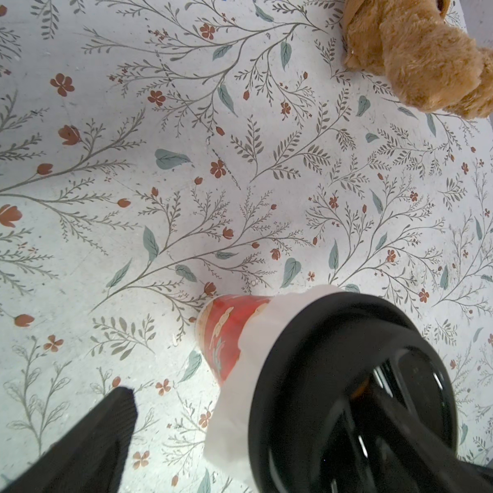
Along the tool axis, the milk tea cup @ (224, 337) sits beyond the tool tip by 2.9 in.
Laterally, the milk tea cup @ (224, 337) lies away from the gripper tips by 0.8 in to the left.
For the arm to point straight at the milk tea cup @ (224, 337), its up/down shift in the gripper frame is 1.8 in down.
